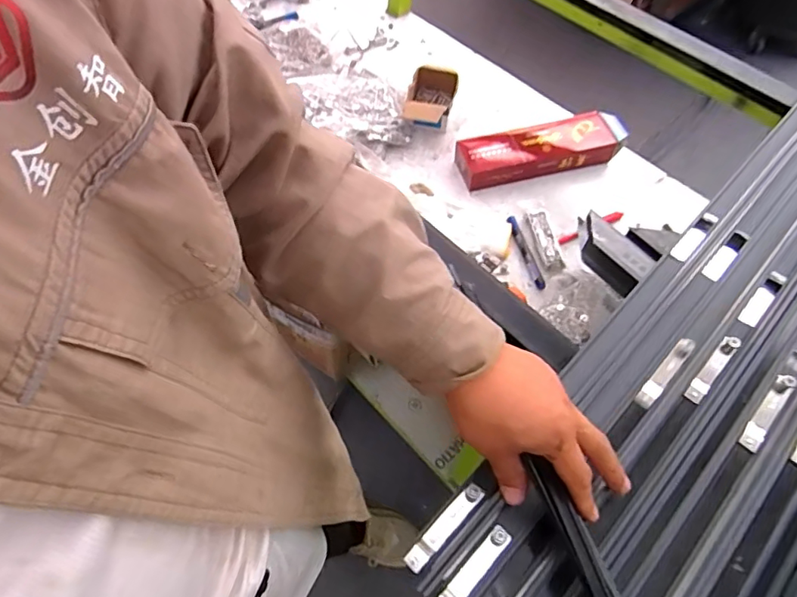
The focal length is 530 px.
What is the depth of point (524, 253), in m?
0.898
